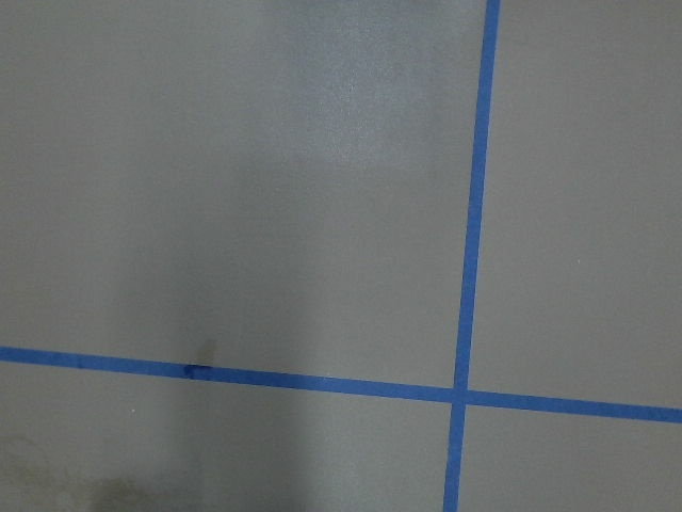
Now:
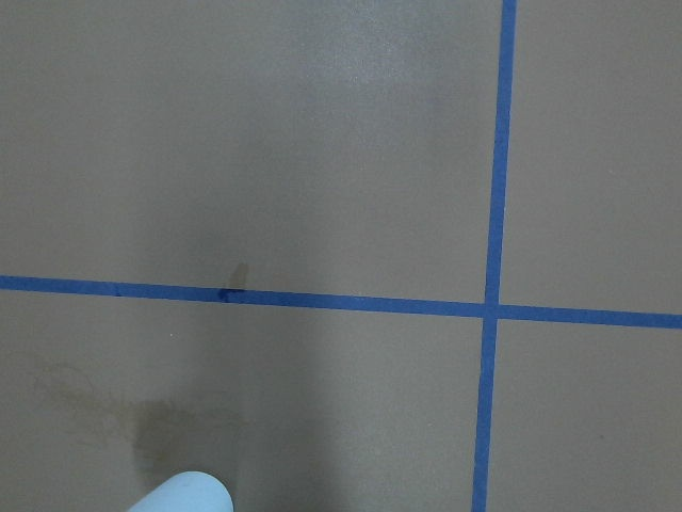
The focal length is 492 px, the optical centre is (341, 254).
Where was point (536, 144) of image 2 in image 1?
[507, 231]
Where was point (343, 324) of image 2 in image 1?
[310, 405]
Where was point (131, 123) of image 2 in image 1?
[105, 193]
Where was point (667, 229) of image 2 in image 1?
[634, 320]
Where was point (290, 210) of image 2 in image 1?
[261, 287]
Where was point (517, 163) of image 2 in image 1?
[488, 249]
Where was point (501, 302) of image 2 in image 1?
[470, 388]
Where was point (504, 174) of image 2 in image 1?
[476, 259]
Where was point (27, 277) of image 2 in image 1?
out of view
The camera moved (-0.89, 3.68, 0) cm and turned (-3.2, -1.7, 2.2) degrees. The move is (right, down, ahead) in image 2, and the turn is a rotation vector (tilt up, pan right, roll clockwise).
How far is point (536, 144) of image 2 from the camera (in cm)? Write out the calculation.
Same point in image 1: (507, 231)
Lens distortion: small
Corrected for the turn = (507, 231) rotated by (3.2, 1.7, -2.2) degrees = (523, 196)
Parallax in y = 196 - 144 = 52 px
Pixels from centre = 196 - 254 = -58 px
Depth = (focal length · move down - pixels from centre · move ahead) / parallax = (492 · 3.68 - (-58) · 0) / 52 = (1810.56 - 0) / 52 = 1810.56 / 52 = 34.8 cm
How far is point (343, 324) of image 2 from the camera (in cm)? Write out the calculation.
Same point in image 1: (310, 405)
Lens distortion: small
Corrected for the turn = (310, 405) rotated by (3.2, 1.7, -2.2) degrees = (330, 376)
Parallax in y = 376 - 324 = 52 px
Pixels from centre = 376 - 254 = 122 px
Depth = (focal length · move down - pixels from centre · move ahead) / parallax = (492 · 3.68 - 122 · 0) / 52 = (1810.56 - 0) / 52 = 1810.56 / 52 = 34.8 cm
